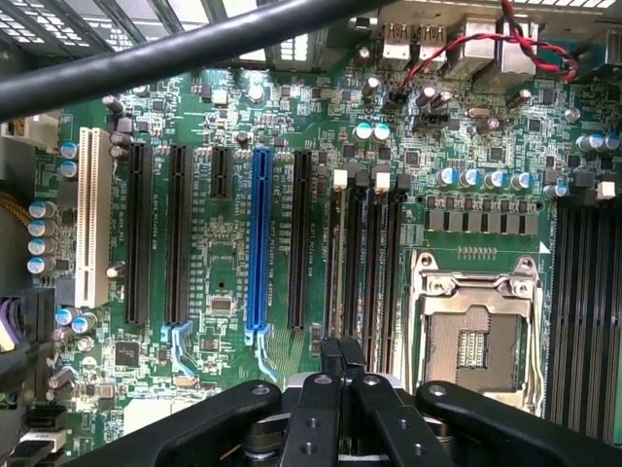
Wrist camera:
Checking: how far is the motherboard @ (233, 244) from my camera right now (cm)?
20.0 centimetres.
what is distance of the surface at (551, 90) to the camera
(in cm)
I'd say 20.5 centimetres.
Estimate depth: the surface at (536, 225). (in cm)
Close to 20.2 centimetres.
